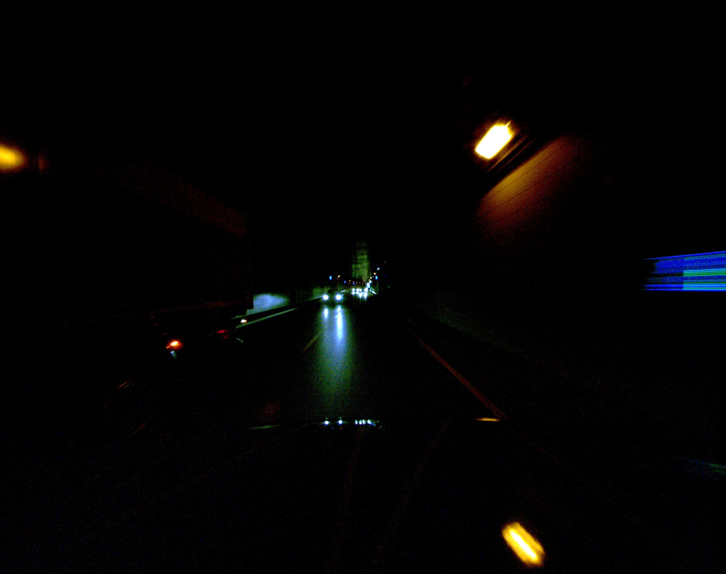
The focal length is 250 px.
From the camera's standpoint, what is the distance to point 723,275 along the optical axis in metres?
1.94

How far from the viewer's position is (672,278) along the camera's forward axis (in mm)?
2250

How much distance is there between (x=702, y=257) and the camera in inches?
80.7

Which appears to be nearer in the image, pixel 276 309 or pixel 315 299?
pixel 276 309

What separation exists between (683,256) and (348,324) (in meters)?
10.2

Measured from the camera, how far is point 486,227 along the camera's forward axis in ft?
18.8

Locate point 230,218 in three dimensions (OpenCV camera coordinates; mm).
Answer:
(-2161, -1149, 4100)

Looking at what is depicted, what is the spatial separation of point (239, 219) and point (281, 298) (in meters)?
14.9

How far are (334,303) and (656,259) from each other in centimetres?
2480

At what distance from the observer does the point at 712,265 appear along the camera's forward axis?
1996 millimetres

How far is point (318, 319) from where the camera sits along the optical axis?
13.5 m

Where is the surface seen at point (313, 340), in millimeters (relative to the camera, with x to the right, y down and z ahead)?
(-1624, 1609, 8058)

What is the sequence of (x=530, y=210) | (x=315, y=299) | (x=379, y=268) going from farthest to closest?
1. (x=379, y=268)
2. (x=315, y=299)
3. (x=530, y=210)

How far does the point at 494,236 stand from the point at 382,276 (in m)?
33.0

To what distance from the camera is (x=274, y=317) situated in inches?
569

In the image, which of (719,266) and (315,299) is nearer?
(719,266)

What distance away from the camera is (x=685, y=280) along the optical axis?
2.15 metres

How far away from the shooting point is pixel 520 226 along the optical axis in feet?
14.5

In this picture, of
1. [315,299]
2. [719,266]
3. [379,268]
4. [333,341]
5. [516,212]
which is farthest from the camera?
[379,268]

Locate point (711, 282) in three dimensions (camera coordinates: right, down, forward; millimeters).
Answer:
(2738, -54, 2011)

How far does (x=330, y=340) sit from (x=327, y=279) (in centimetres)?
3505

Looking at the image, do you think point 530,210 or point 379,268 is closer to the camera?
point 530,210

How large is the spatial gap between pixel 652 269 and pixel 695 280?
0.33 metres
